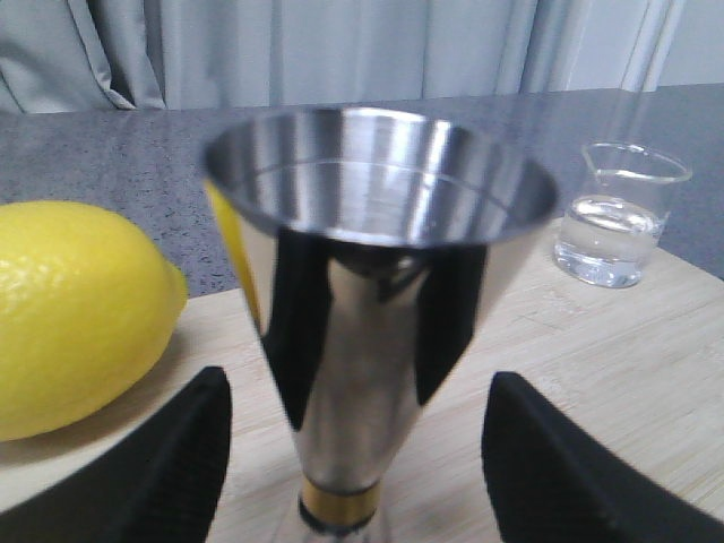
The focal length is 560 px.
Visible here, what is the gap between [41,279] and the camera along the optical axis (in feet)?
0.47

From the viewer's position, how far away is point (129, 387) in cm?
17.1

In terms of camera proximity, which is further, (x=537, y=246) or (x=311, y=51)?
(x=311, y=51)

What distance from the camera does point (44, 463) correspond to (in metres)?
0.16

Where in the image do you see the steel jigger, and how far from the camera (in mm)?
(373, 341), 63 mm

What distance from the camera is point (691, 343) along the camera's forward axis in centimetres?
24.8

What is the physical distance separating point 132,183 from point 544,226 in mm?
355

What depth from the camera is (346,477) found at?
9.0 centimetres

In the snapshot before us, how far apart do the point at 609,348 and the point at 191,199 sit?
0.845 feet

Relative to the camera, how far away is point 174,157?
0.42m

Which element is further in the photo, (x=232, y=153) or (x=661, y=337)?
(x=661, y=337)

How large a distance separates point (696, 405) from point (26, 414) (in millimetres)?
224

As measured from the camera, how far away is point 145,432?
0.09 meters

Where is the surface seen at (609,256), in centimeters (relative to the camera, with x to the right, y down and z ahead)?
(11.9, 0.4, 27.2)

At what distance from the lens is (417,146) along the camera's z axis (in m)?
0.09

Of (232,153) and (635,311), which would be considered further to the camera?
(635,311)

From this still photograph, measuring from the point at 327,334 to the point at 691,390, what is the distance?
0.21m

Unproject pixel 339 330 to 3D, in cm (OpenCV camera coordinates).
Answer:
(-0.3, 0.9, 6.2)
